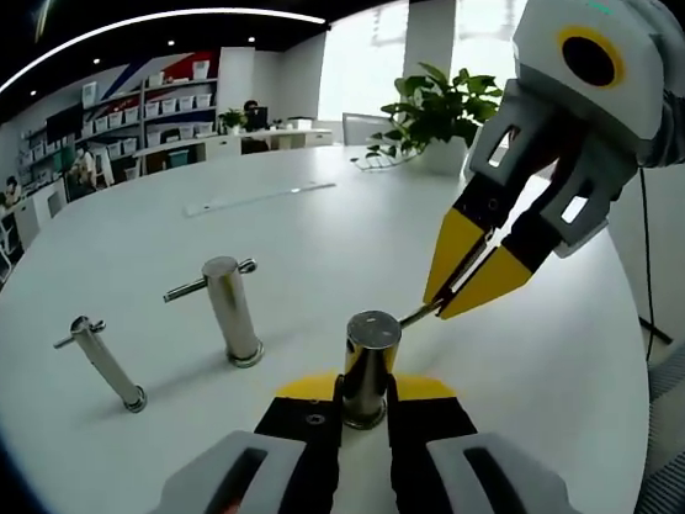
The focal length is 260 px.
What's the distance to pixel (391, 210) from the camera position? 0.400 metres, roughly.
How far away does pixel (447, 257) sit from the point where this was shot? It's about 0.115 metres away.
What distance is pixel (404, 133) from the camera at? That's 0.670 metres.
